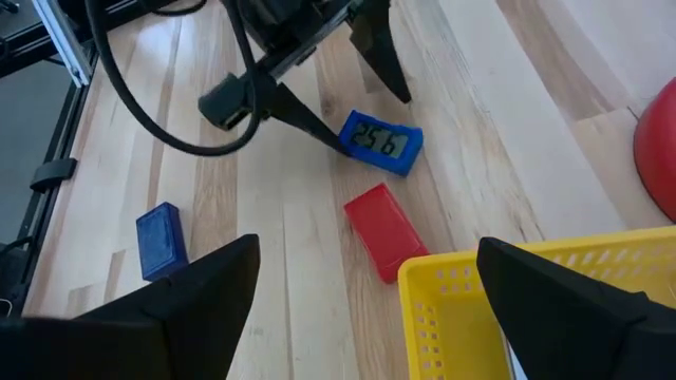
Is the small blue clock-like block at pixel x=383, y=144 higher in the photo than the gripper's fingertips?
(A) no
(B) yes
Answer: (B) yes
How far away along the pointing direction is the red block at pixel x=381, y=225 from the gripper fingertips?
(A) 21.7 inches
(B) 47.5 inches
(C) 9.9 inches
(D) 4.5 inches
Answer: (D) 4.5 inches
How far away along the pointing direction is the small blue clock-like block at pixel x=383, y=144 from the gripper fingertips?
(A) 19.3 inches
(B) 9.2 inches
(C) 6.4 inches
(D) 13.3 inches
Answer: (C) 6.4 inches
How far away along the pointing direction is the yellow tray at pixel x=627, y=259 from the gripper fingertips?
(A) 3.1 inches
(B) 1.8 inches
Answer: (B) 1.8 inches
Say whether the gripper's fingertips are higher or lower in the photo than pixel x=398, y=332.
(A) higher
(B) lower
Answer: (A) higher
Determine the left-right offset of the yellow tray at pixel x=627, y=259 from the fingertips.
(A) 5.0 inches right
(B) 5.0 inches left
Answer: (A) 5.0 inches right
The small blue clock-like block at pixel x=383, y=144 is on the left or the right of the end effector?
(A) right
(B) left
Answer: (A) right
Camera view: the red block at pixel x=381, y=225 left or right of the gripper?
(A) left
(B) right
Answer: (B) right
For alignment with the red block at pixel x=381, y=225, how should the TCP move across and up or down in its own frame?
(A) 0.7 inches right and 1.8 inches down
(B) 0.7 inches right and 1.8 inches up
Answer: (A) 0.7 inches right and 1.8 inches down
